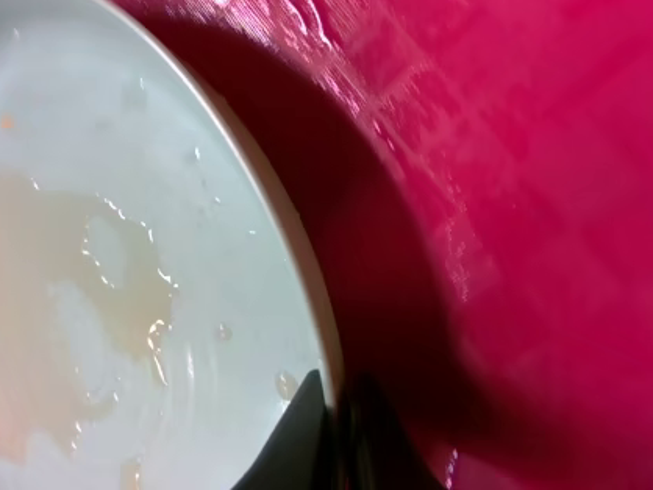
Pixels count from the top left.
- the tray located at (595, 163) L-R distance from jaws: 39 mm to the right
